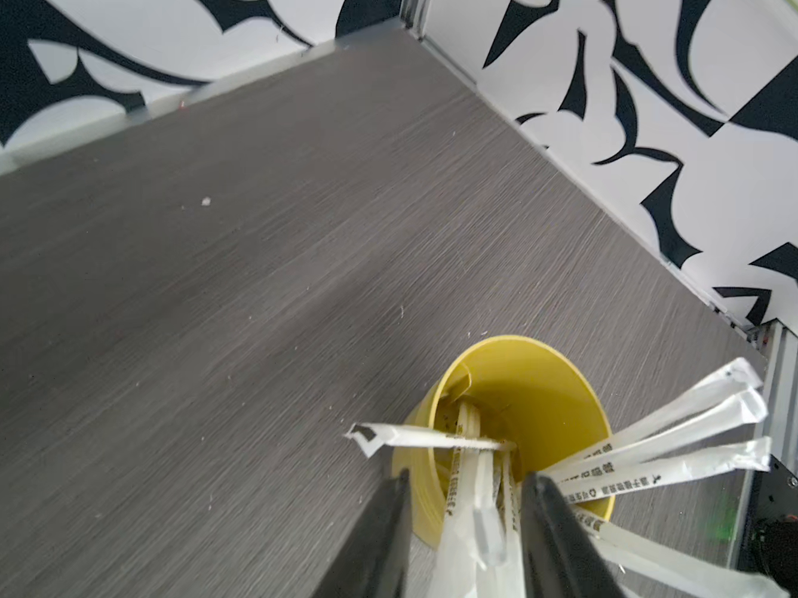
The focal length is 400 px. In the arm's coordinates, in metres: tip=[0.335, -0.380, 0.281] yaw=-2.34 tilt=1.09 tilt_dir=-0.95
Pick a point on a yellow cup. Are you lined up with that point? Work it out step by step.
Yellow cup: pixel (550, 392)
Spot straight below the gripper: (348, 540)
Gap right in the image ≈ 0.110 m
Gap up in the image ≈ 0.077 m
Image right, in the arm's axes = (cos(yaw), sin(yaw)) = (cos(-2.34), sin(-2.34)) = (-0.696, -0.718)
Image up, in the arm's axes = (-sin(yaw), cos(yaw)) = (0.718, -0.696)
Move = gap right * image right + gap up * image up = 0.110 * (-0.696, -0.718) + 0.077 * (0.718, -0.696) = (-0.021, -0.133) m
Goal = tip + move = (0.335, -0.380) + (-0.021, -0.133) = (0.314, -0.513) m
Length of the move = sqrt((-0.021)^2 + (-0.133)^2) = 0.135 m
Lined up (within 0.02 m)? 0.135 >= 0.02, so no
